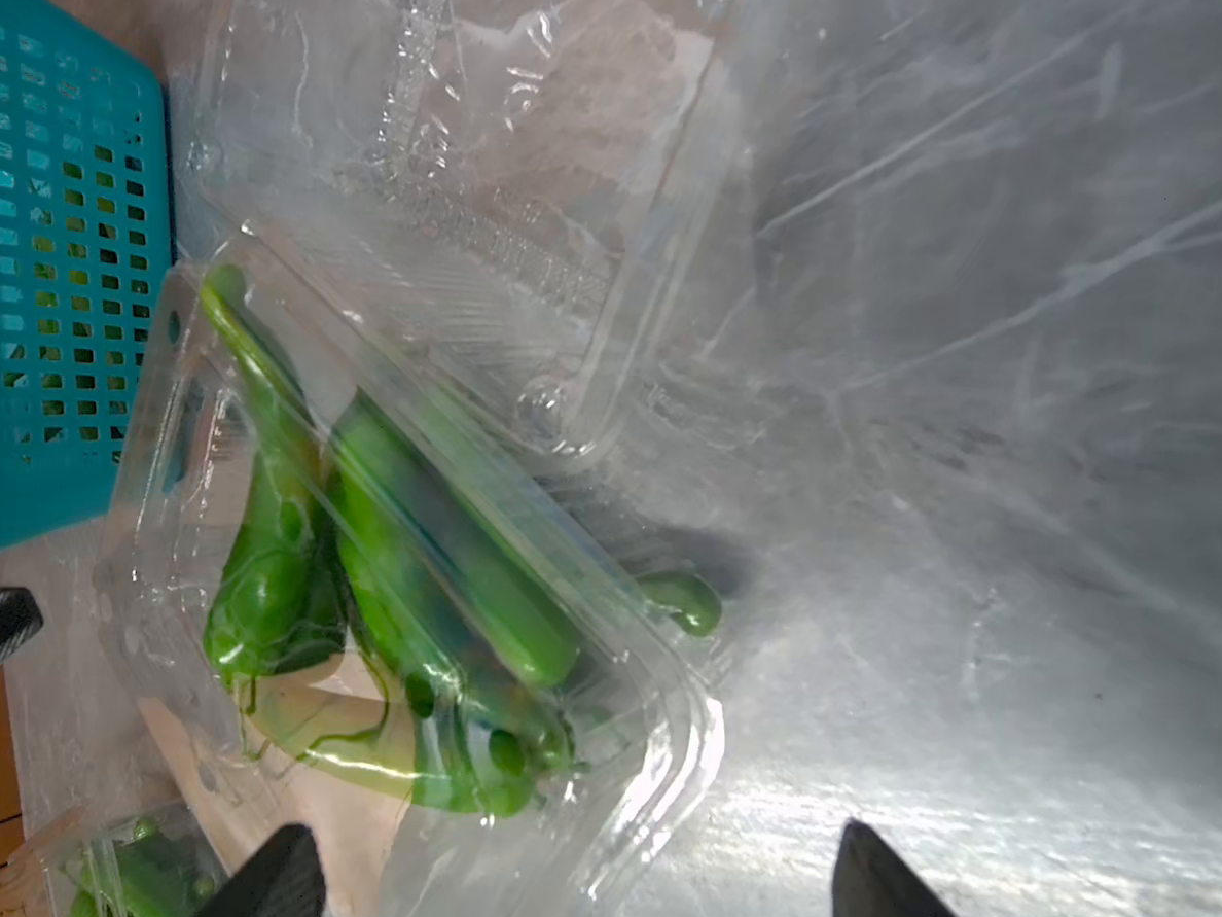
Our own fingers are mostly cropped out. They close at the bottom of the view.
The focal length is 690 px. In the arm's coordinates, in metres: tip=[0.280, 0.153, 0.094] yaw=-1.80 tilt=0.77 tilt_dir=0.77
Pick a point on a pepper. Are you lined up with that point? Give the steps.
Pepper: at (274, 613)
Where the gripper would land if lowered vertically: (804, 684)
Offset right in the image ≈ -0.132 m
Offset up in the image ≈ 0.003 m
Image right, in the arm's axes = (cos(yaw), sin(yaw)) = (cos(-1.80), sin(-1.80)) = (-0.227, -0.974)
Image up, in the arm's axes = (-sin(yaw), cos(yaw)) = (0.974, -0.227)
Move = offset right * image right + offset up * image up = -0.132 * (-0.227, -0.974) + 0.003 * (0.974, -0.227) = (0.033, 0.128) m
Target = tip + move = (0.280, 0.153) + (0.033, 0.128) = (0.313, 0.281) m
Distance to move = sqrt(0.033^2 + 0.128^2) = 0.132 m
Lined up (within 0.02 m)? 0.132 >= 0.02, so no
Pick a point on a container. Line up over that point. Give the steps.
Container: at (493, 42)
Where the gripper would land if lowered vertically: (804, 684)
Offset right in the image ≈ -0.098 m
Offset up in the image ≈ 0.160 m
Image right, in the arm's axes = (cos(yaw), sin(yaw)) = (cos(-1.80), sin(-1.80)) = (-0.227, -0.974)
Image up, in the arm's axes = (-sin(yaw), cos(yaw)) = (0.974, -0.227)
Move = offset right * image right + offset up * image up = -0.098 * (-0.227, -0.974) + 0.160 * (0.974, -0.227) = (0.178, 0.059) m
Target = tip + move = (0.280, 0.153) + (0.178, 0.059) = (0.458, 0.212) m
Distance to move = sqrt(0.178^2 + 0.059^2) = 0.188 m
Lined up before moving (within 0.02 m)? 0.188 >= 0.02, so no
